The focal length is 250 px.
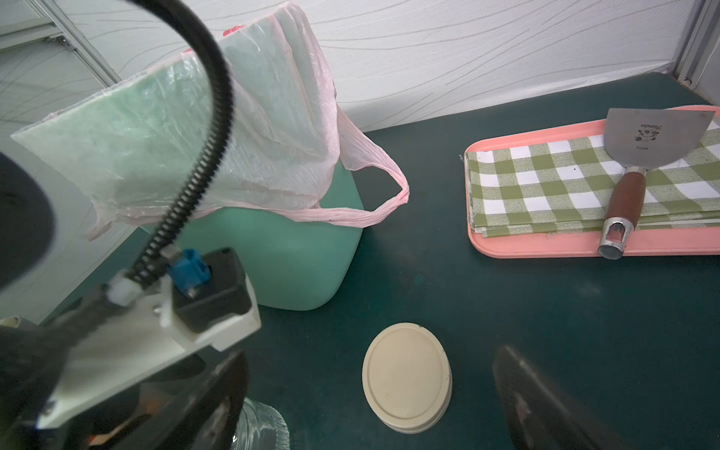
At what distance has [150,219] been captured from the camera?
191mm

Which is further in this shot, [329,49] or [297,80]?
[329,49]

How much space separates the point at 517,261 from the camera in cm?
27.8

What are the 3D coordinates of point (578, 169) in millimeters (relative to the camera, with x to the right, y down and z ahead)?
(267, -59, 323)

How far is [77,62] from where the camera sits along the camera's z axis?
618 mm

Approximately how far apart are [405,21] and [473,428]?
56.6 centimetres

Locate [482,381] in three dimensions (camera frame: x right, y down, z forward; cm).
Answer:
(9.8, 13.1, 21.8)

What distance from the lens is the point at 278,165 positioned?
208 millimetres

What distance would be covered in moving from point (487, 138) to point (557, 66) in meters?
0.226

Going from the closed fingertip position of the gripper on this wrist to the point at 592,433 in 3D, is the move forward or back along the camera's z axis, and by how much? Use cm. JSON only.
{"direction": "back", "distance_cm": 3.6}

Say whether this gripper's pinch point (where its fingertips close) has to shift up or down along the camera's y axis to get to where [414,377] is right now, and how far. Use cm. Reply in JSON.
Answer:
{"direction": "down", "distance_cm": 7.9}

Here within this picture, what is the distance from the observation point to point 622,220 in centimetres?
23.6

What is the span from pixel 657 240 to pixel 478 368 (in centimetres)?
20.6

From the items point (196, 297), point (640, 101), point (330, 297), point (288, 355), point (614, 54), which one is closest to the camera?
point (196, 297)

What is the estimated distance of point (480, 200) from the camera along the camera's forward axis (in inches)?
13.18

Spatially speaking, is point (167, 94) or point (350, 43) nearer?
point (167, 94)

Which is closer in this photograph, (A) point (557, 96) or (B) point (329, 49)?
(A) point (557, 96)

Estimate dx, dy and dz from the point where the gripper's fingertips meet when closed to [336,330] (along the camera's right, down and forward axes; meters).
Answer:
(-0.038, 0.070, 0.196)

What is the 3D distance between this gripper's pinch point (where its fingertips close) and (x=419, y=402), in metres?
0.152

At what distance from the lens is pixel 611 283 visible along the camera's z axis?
235 millimetres

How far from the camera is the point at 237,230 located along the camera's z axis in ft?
0.728

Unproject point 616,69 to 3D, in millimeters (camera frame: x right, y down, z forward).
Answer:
(451, -254, 458)

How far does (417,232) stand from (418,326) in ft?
0.436

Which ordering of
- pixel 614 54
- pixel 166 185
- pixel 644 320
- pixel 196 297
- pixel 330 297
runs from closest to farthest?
pixel 196 297, pixel 166 185, pixel 644 320, pixel 330 297, pixel 614 54

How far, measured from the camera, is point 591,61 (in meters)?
0.459

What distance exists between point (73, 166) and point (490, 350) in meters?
0.346

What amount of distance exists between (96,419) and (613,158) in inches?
19.90
